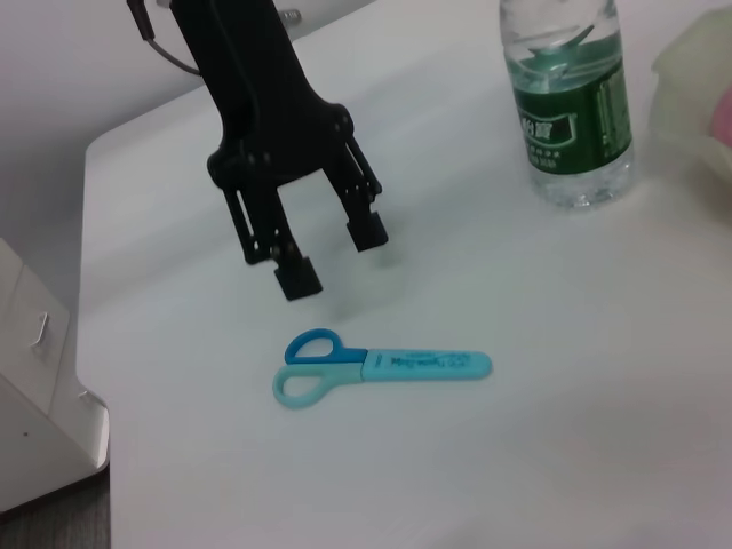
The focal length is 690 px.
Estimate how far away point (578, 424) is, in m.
0.31
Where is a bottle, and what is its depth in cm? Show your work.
Pixel: (563, 46)
Edges: (517, 106), (626, 94)
Size in the image = sqrt((626 - 517)**2 + (106 - 94)**2) = 110 px
Physical size ~ 5.6 cm
Distance from the camera = focal length * physical size / size in the image = 690 * 5.6 / 110 = 35.1 cm
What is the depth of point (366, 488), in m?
0.32
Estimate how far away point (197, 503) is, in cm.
34.8
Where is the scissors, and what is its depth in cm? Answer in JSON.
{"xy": [344, 366], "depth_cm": 37.0}
